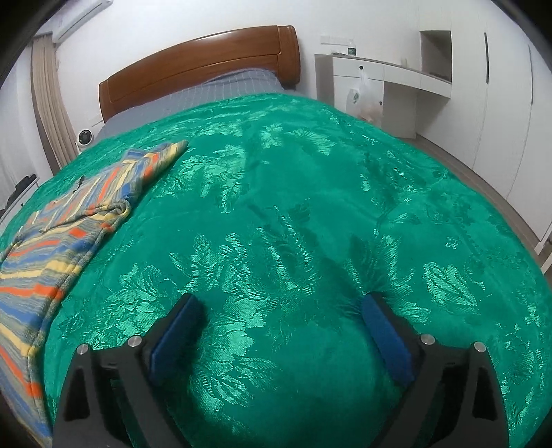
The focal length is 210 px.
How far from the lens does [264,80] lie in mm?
1134

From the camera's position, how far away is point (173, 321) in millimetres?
76

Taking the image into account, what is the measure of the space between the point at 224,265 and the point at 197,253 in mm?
23

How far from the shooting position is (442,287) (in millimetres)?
84

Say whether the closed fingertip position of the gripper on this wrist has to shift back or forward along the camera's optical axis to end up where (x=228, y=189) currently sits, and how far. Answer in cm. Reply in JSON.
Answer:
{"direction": "forward", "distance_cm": 5.1}

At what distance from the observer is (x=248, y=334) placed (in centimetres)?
8.8

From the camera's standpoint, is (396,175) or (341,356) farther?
(396,175)

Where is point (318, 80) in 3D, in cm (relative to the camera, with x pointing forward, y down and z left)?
(143.7, -132.7, -34.5)

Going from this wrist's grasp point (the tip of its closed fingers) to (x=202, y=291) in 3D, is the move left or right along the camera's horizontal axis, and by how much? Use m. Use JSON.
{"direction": "left", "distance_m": 0.041}

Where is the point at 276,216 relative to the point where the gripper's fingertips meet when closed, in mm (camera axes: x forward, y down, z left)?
(15, -50, 2)

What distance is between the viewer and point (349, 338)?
0.266 ft

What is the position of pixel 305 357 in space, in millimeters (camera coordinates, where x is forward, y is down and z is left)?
(78, 50, -12)

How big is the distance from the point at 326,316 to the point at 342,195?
3.80 inches

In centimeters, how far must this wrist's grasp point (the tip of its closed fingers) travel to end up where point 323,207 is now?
6.7

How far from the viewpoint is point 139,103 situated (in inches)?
49.27

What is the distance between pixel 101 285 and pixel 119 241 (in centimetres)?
4.8

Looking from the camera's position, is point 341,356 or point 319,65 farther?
point 319,65

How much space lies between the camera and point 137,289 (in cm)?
10.8

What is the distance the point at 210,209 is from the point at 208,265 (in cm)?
5.9

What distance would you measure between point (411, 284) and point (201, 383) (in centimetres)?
10.9

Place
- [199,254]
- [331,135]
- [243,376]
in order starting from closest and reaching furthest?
[243,376]
[199,254]
[331,135]

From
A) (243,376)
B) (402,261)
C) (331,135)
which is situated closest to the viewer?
(243,376)

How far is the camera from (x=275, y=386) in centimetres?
7.0

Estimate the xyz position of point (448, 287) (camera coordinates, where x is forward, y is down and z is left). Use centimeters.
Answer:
(8.3, 2.7, -9.0)

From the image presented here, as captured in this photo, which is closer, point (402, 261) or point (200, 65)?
point (402, 261)

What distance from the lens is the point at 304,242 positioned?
0.405 ft
